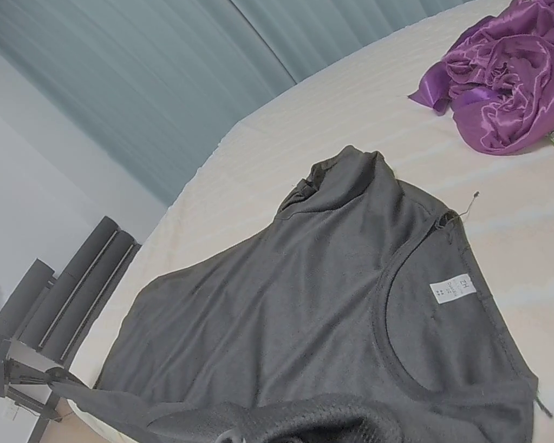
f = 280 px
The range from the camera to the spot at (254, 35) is 148.1 cm.
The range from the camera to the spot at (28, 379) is 30.7 cm.
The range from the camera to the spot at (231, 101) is 178.4 cm.
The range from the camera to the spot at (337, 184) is 38.1 cm.
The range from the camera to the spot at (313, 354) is 22.0 cm.
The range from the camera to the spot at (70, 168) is 198.6 cm.
